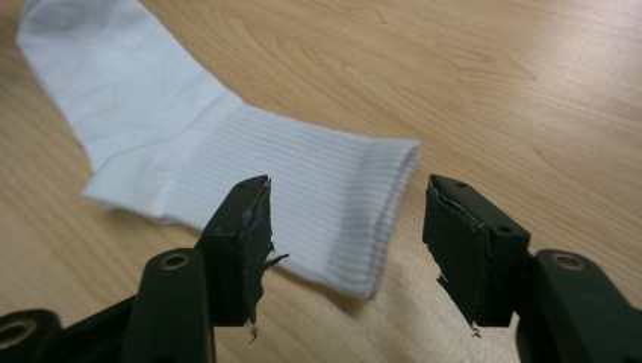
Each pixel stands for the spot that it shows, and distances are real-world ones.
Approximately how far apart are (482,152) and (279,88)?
0.12 metres

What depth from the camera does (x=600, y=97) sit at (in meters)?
0.18

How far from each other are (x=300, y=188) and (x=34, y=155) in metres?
0.16

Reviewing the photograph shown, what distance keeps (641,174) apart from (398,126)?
115 millimetres

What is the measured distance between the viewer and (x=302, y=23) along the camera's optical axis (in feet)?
0.75

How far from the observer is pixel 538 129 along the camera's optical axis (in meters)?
0.17

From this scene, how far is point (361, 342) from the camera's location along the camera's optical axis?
12.8 centimetres

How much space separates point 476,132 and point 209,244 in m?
0.15

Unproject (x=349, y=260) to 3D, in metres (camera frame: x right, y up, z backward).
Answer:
(0.011, -0.032, -0.131)

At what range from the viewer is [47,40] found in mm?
222

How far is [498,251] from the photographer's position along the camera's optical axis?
0.228 ft

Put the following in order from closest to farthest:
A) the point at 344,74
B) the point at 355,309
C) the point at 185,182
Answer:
the point at 355,309 < the point at 185,182 < the point at 344,74

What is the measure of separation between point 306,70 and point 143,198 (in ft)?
0.39

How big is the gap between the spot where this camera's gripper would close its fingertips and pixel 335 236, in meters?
0.03

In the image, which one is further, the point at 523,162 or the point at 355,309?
the point at 523,162

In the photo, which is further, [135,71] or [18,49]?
[18,49]

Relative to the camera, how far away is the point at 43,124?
0.20 metres

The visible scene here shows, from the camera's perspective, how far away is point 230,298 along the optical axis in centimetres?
7.1

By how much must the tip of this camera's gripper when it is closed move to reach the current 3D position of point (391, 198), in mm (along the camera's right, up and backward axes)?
(21, -1, -26)

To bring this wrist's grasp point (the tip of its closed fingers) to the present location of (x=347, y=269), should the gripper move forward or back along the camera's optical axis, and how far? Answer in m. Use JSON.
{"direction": "forward", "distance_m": 0.018}

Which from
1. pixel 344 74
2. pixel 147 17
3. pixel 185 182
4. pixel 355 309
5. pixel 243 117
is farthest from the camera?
pixel 147 17

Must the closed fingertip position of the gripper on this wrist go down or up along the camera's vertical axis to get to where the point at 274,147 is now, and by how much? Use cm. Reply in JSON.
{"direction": "up", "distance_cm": 2.3}

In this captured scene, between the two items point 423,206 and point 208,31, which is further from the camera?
point 208,31

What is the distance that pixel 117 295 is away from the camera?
144mm

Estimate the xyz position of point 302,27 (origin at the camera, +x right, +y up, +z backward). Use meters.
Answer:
(-0.013, 0.106, -0.226)

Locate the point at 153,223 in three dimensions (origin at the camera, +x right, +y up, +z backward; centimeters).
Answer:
(-8.1, -2.1, -16.0)

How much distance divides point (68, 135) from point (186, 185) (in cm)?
9.7
